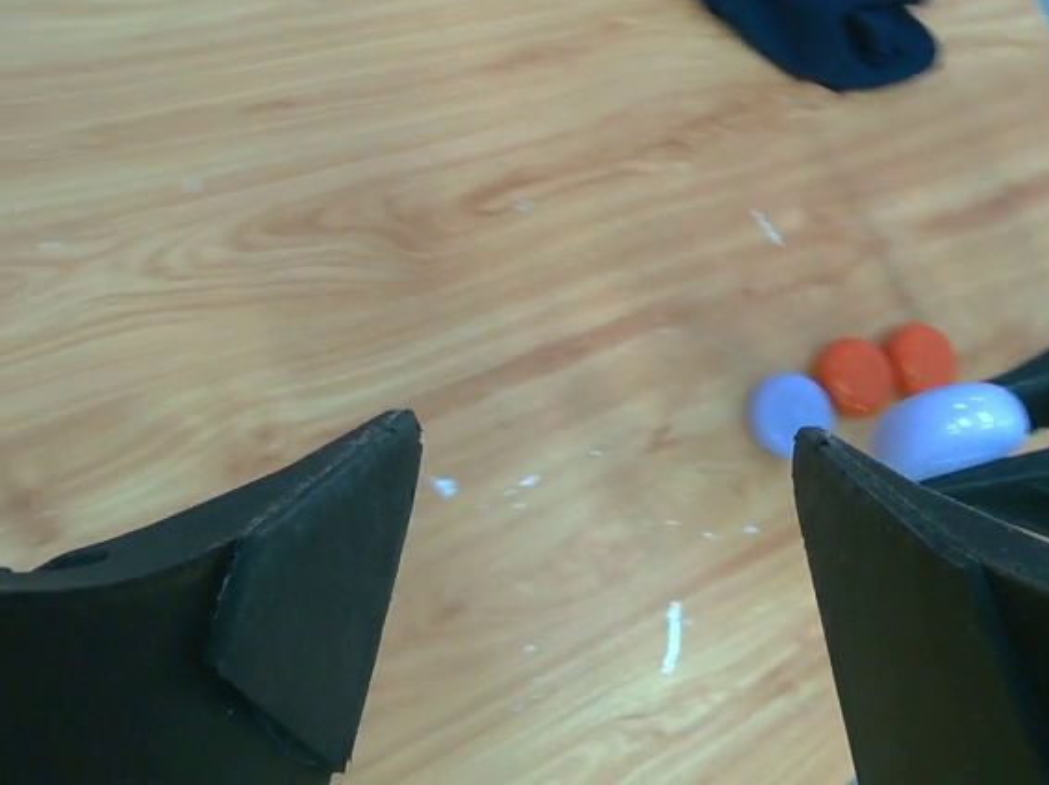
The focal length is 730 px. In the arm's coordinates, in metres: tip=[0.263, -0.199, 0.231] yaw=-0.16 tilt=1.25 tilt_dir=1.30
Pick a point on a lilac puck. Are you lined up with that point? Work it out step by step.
Lilac puck: at (788, 404)
Where the gripper would land if it went straight down: (458, 536)
Offset right in the image: about 0.171 m
Offset up in the image: about 0.078 m
Image right, in the arm's axes = (cos(yaw), sin(yaw)) = (cos(-0.16), sin(-0.16)) = (0.987, -0.159)
Image up, in the arm's axes = (-sin(yaw), cos(yaw)) = (0.159, 0.987)
Move = offset right * image right + offset up * image up = 0.171 * (0.987, -0.159) + 0.078 * (0.159, 0.987) = (0.181, 0.050) m
New position = tip + move = (0.263, -0.199) + (0.181, 0.050) = (0.444, -0.149) m
Length of the move = sqrt(0.181^2 + 0.050^2) = 0.188 m
Lined up (within 0.02 m)? 0.188 >= 0.02, so no
